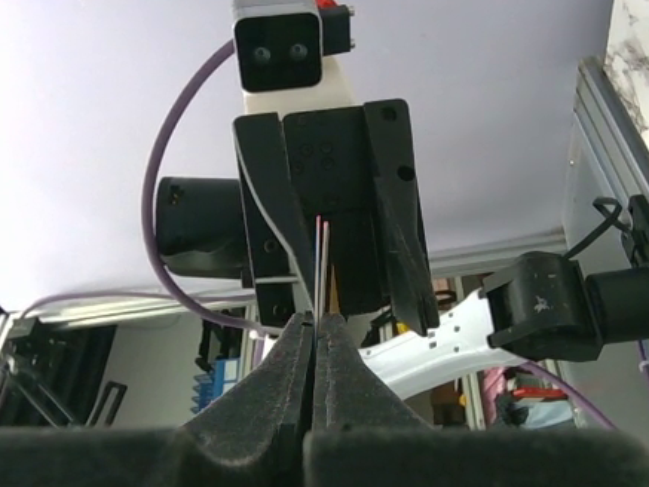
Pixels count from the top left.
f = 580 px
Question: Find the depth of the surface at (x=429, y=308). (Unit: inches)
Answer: Approx. 8.2 in.

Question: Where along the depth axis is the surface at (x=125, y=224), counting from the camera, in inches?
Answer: Approx. 32.9 in.

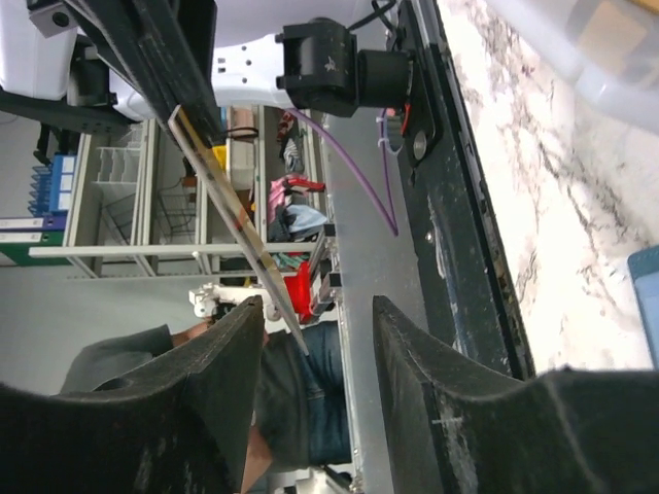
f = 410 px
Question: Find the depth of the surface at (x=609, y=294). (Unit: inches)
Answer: Approx. 8.7 in.

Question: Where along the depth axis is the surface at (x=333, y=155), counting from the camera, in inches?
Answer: Approx. 35.7 in.

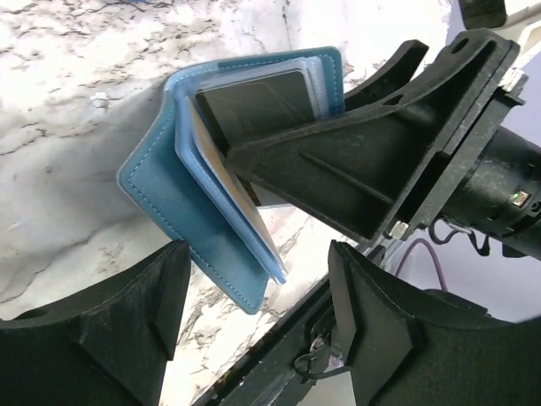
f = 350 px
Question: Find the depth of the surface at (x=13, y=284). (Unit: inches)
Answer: Approx. 5.4 in.

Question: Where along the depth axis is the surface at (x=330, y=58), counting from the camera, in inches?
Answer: Approx. 5.5 in.

